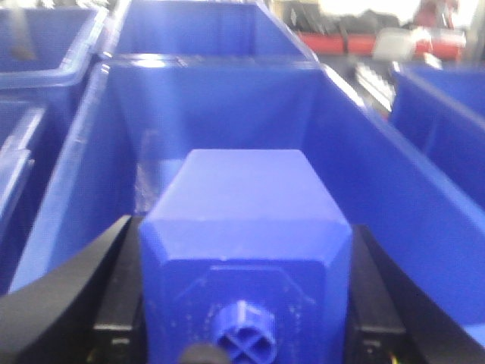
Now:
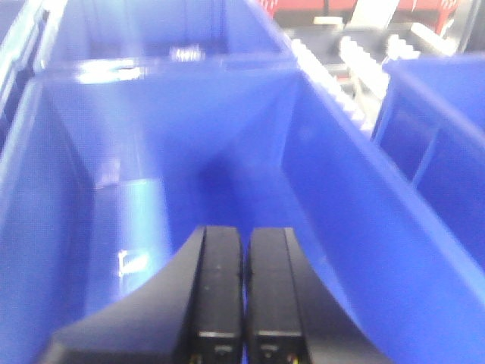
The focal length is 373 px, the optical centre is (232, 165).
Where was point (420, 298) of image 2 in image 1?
[418, 235]
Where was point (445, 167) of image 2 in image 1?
[446, 150]
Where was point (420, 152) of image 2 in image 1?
[425, 140]
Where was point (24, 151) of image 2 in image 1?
[98, 105]
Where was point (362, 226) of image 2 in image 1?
[371, 188]
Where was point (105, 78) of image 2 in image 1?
[158, 64]
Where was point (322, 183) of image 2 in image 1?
[337, 161]
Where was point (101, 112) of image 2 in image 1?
[151, 93]
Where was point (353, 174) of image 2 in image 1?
[364, 145]
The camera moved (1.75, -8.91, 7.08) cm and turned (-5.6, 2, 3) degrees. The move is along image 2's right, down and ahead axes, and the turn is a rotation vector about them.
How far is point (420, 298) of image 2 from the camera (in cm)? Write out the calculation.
Same point in image 1: (418, 235)
Lens distortion: small
With the camera's turn undone = (418, 235) rotated by (5.6, -2, -3) degrees = (402, 188)
Disparity in y = 188 - 298 = -110 px
Pixels from centre = 188 - 165 = 23 px
Depth = (focal length * move down - pixels from centre * move ahead) / disparity = (373 * (-8.91) - 23 * 7.08) / (-110) = (-3323.43 - 162.84) / (-110) = -3486.27 / (-110) = 31.7 cm
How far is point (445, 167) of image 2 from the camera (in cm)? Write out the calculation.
Same point in image 1: (446, 150)
Lens distortion: small
With the camera's turn undone = (446, 150) rotated by (5.6, -2, -3) degrees = (429, 103)
Disparity in y = 103 - 167 = -64 px
Pixels from centre = 103 - 165 = -62 px
Depth = (focal length * move down - pixels from centre * move ahead) / disparity = (373 * (-8.91) - (-62) * 7.08) / (-64) = (-3323.43 - (-438.96)) / (-64) = -2884.47 / (-64) = 45.1 cm
